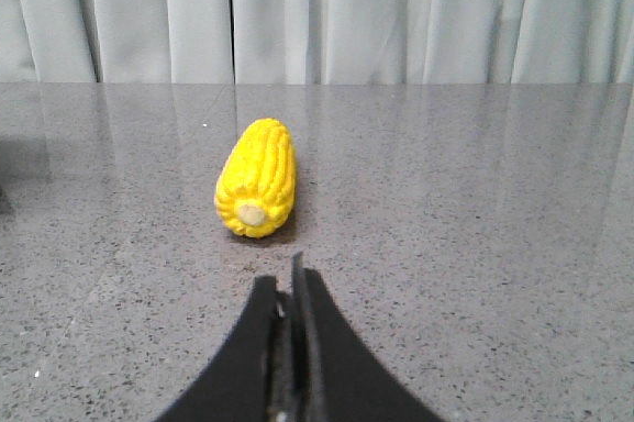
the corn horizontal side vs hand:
left
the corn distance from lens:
13.2 in
